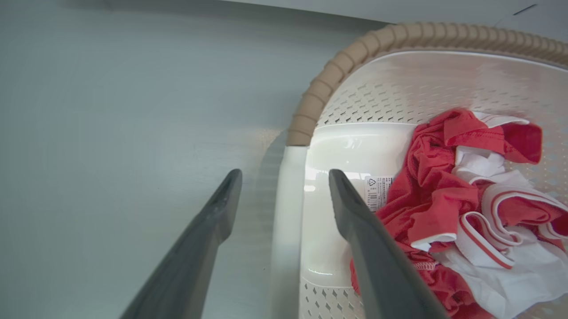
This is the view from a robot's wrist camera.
- Point column 85, row 195 — depth?
- 23.1 cm
- The sticker at pixel column 377, row 191 — depth?
- 25.9 cm
- Point column 430, row 156 — depth?
- 22.1 cm
- Point column 268, row 103 — depth?
- 25.6 cm
